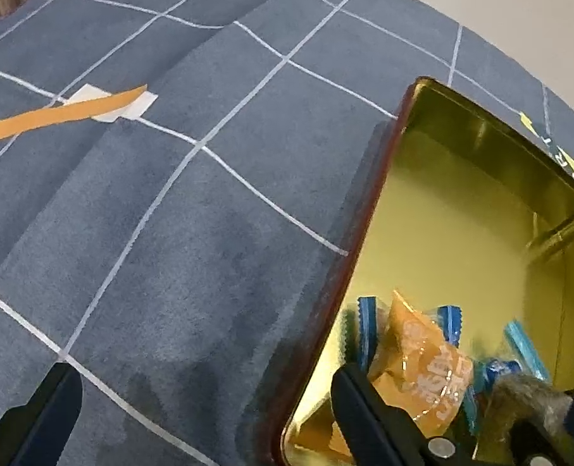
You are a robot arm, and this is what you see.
**Give me the range from the camera to the point at (324,451). Tell me briefly.**
It's about 156 millimetres away.

**What's the camera's distance to the orange packet at (420,360)? Tell me briefly.**
Roughly 150 millimetres.

**Please compare the tin at (386,228) and the point at (61,10) and say which is nearer to the camera. Tell me briefly.**
the tin at (386,228)

**Estimate, in the real 3D scene, the distance from the point at (198,75) to the tin at (386,228). Tell me briefly.**
Best guess: 148 millimetres.

**Who is nearer to the camera, the orange tape strip at (50,120) or the point at (490,210)? Tell me briefly.**
The orange tape strip at (50,120) is in front.

**Guess how far the point at (371,309) is from the lens. Tell me briefly.**
181 millimetres from the camera.

